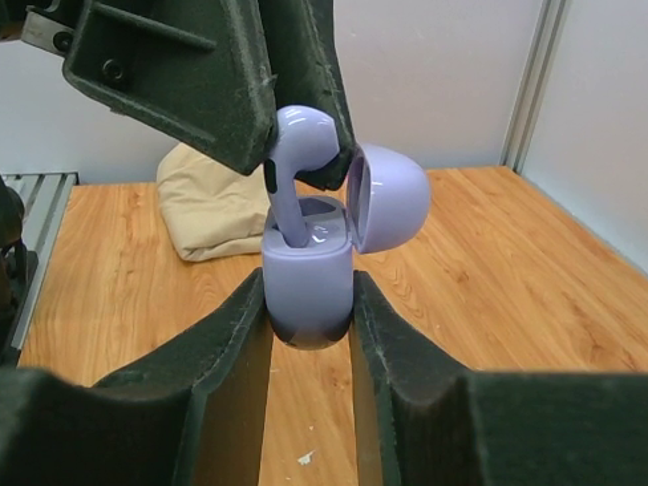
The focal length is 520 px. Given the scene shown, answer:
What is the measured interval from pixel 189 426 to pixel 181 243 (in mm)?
561

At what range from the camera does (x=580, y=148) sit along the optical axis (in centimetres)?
77.7

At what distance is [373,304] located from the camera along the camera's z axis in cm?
11.4

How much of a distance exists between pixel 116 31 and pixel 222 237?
474 mm

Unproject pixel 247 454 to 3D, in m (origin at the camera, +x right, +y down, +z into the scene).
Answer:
(-0.015, 0.041, 0.102)

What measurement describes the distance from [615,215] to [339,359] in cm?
49.1

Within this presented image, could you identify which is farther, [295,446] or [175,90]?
[295,446]

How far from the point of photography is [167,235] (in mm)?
646

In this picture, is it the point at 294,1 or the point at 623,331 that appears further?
the point at 623,331

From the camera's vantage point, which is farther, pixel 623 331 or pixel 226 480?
pixel 623 331

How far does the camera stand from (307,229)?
11.8 cm

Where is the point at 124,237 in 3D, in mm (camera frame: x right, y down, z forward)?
(-244, -8, 636)

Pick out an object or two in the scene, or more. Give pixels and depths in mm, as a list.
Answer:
- earbud (299,158): 111 mm
- lavender charging case (308,284): 111 mm

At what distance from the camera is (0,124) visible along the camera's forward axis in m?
0.69

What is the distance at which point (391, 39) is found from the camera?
0.76 m

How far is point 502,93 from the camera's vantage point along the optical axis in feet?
2.83

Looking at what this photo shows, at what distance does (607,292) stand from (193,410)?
2.157 feet

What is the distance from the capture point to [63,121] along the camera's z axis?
2.341 feet
